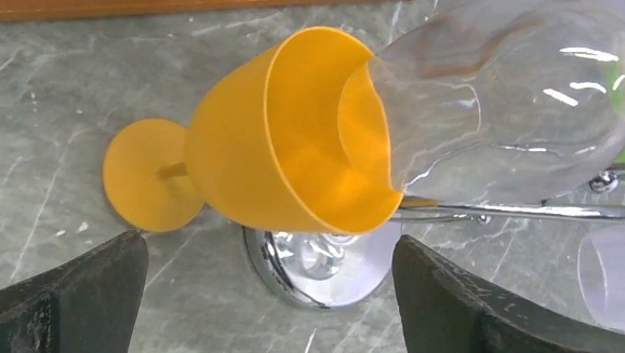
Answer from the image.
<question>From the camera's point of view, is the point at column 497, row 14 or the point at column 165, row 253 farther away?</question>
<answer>I think the point at column 165, row 253.</answer>
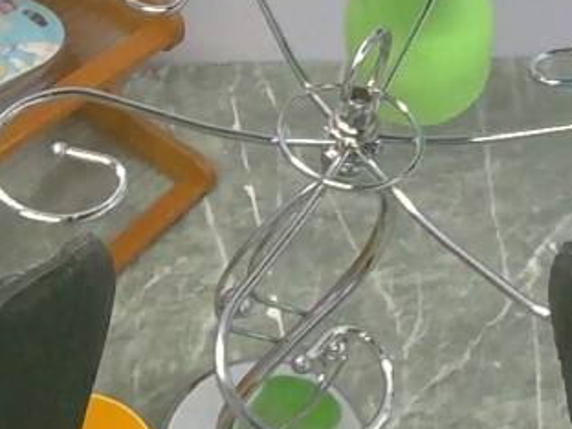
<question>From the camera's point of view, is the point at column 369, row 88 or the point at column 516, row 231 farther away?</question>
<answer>I think the point at column 516, row 231.</answer>
